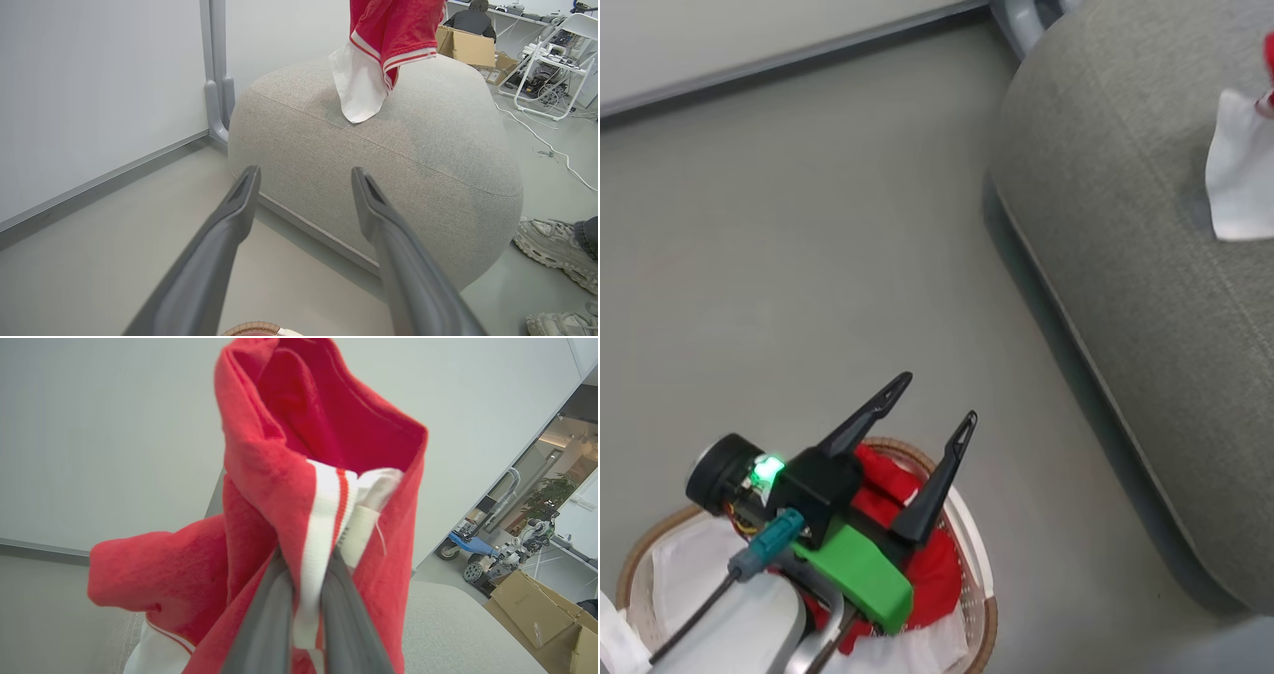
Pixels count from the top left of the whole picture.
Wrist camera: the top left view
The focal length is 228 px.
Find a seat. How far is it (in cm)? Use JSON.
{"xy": [397, 154], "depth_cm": 34.9}
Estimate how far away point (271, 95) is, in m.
0.43
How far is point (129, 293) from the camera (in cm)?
41.1
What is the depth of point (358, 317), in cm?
45.2
